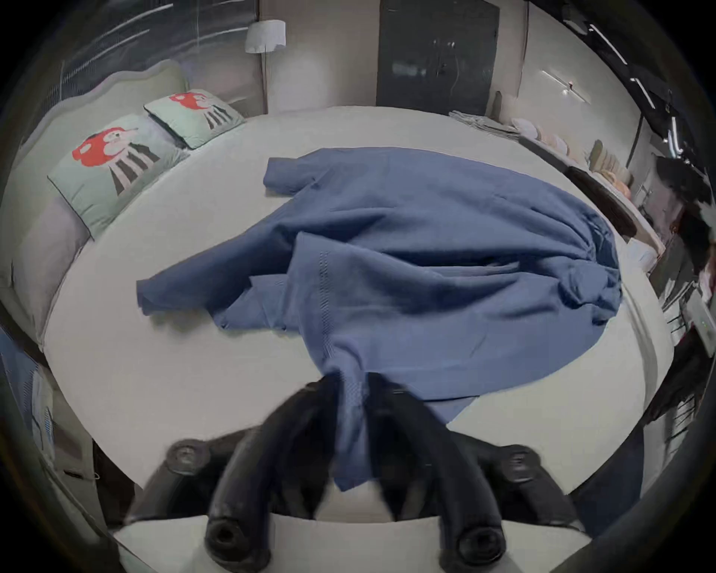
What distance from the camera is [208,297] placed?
142 mm

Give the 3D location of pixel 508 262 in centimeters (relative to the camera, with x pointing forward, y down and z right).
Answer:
(16.2, -2.1, 13.7)

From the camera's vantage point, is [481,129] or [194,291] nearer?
[194,291]

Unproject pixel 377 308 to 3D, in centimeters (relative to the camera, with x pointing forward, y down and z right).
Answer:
(14.1, 1.5, 1.3)

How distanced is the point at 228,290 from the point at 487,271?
210 millimetres

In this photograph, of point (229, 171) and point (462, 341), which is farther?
point (229, 171)

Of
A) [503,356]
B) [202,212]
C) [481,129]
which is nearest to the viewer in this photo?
[503,356]

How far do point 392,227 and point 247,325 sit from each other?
0.444 feet

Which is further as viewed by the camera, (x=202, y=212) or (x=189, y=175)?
(x=189, y=175)

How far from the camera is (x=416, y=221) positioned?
16.9 cm

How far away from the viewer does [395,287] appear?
0.457ft

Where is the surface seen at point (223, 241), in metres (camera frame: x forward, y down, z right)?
(0.190, -0.047, -0.142)

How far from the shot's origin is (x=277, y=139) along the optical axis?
425mm

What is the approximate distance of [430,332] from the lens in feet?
0.446

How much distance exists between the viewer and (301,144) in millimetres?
379

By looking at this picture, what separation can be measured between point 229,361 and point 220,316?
36 millimetres

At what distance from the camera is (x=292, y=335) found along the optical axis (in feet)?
0.438

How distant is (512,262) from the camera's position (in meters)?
0.161

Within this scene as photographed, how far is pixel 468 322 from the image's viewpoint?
13.8 cm

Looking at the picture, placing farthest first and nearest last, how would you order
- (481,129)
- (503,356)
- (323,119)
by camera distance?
(481,129) > (323,119) > (503,356)

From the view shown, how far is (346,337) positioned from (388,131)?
0.558 meters

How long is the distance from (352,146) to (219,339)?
0.395 metres

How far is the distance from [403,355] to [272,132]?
68.9cm
